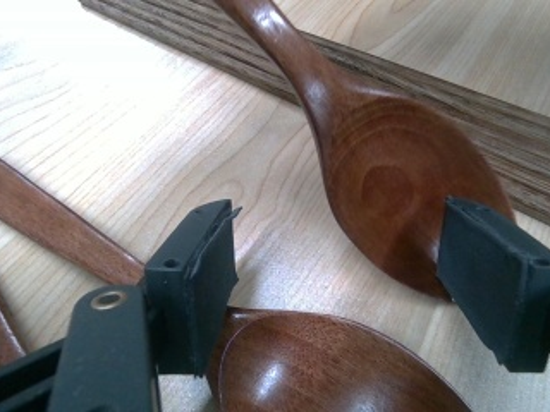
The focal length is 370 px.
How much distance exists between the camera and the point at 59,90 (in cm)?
16.2

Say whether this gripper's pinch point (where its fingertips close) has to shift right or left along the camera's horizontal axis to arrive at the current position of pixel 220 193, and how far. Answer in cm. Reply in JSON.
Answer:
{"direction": "left", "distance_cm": 3.5}

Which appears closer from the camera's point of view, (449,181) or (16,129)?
(449,181)

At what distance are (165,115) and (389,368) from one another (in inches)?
4.80

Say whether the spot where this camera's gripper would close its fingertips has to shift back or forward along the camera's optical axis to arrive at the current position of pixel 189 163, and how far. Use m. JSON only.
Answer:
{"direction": "forward", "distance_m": 0.024}

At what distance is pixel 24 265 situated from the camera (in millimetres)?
120

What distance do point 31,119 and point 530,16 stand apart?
8.94 inches

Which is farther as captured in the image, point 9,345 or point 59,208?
point 59,208

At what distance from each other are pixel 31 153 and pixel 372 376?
0.141 m

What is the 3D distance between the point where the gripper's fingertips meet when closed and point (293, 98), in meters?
0.062

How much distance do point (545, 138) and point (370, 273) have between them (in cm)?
8.4

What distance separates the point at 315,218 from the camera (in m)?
0.122

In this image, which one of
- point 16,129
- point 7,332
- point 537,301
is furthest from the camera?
point 16,129

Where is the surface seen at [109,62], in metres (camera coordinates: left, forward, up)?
(0.073, 0.170, 0.064)

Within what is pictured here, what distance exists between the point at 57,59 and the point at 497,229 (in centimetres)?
18.8

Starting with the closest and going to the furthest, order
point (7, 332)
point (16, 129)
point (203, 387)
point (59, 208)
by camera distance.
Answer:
point (203, 387) < point (7, 332) < point (59, 208) < point (16, 129)

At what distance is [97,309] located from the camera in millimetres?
63

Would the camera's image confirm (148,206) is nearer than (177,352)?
No

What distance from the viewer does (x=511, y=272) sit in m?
0.065

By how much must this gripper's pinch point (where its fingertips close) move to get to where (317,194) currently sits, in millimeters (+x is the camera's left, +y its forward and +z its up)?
(3, 14, 11)

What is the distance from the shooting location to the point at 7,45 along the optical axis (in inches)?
7.11

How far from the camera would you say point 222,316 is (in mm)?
84

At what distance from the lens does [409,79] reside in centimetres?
14.6

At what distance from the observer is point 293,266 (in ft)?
0.372

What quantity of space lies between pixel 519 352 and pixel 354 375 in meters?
0.031

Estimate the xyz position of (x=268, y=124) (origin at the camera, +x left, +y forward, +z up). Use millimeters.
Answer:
(2, 144, 31)

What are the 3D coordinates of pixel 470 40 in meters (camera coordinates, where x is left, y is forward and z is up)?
(-0.089, 0.163, 0.076)
